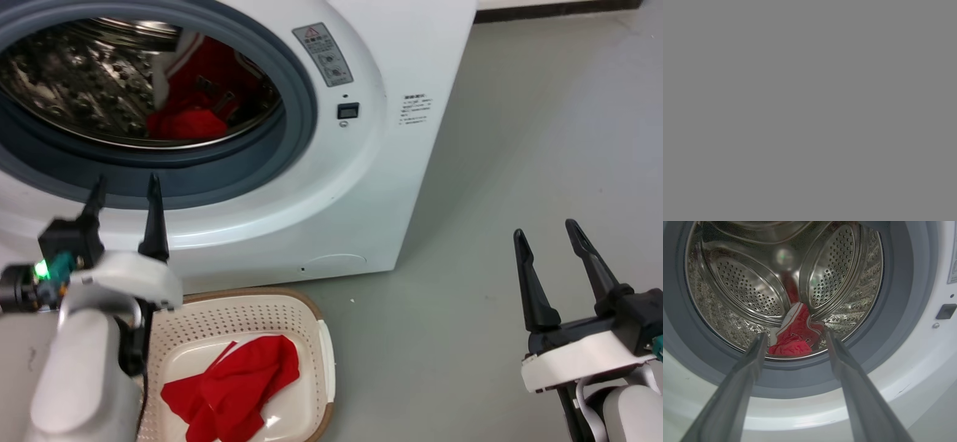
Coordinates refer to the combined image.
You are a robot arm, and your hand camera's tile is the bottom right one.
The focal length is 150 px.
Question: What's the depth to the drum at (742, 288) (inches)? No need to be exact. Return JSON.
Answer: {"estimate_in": 21}

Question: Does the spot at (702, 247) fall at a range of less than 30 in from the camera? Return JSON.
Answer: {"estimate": true}

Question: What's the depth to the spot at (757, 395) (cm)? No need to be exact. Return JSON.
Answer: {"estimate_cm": 26}

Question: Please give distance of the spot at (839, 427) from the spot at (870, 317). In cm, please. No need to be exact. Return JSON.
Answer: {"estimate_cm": 25}

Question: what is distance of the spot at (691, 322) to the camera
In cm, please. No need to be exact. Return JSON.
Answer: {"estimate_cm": 21}

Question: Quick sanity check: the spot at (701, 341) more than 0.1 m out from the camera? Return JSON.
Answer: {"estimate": true}

